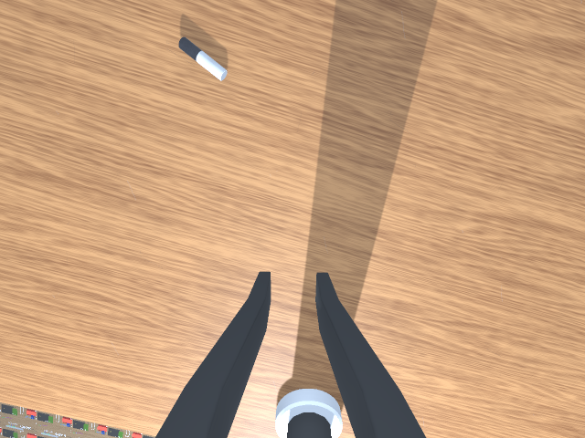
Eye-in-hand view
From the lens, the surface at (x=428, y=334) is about 312 millimetres away.
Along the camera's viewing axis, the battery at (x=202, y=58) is 222 millimetres out.
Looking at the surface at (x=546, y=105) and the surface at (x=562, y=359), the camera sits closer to the surface at (x=546, y=105).
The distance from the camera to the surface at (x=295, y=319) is 310 millimetres.
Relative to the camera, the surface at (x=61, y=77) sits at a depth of 238 millimetres.
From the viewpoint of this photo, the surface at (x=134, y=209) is 273 millimetres away.
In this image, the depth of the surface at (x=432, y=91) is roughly 235 millimetres.
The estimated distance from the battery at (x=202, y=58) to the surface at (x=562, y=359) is 536 millimetres.
